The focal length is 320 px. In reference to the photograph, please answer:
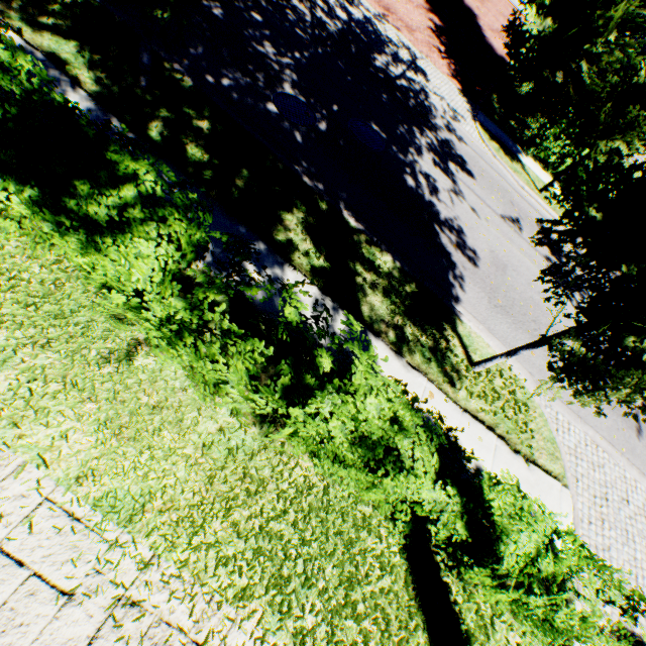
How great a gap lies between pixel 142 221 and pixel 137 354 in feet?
5.15

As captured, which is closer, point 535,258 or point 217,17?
point 217,17

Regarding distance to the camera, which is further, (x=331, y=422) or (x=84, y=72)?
(x=84, y=72)

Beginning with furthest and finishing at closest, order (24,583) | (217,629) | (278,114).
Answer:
(278,114) > (217,629) > (24,583)

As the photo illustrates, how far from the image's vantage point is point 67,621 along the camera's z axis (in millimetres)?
2740

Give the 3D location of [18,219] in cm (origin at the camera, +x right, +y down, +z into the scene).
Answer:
(-334, -113, 354)

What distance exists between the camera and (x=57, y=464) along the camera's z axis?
3.14m

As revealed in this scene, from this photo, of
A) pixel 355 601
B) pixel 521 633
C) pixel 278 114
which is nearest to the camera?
pixel 355 601

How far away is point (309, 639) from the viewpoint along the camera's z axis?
11.3ft

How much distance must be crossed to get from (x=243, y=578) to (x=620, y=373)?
15.9ft

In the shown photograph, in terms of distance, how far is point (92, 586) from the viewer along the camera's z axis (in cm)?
289

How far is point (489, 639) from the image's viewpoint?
4297 mm

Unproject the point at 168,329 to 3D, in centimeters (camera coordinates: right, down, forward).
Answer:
(-166, 7, 346)

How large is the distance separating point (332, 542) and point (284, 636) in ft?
3.20

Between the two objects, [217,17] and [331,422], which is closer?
[331,422]

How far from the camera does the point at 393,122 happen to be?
9.85 meters

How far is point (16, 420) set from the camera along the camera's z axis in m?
3.15

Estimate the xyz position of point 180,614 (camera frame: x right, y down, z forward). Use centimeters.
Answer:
(-136, 277, 307)

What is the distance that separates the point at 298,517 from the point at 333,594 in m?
0.90

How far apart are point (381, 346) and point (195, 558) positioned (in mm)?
3798

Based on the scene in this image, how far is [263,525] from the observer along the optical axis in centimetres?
370

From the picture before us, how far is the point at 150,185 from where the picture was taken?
3521 mm

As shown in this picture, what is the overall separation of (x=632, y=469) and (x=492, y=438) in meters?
4.64
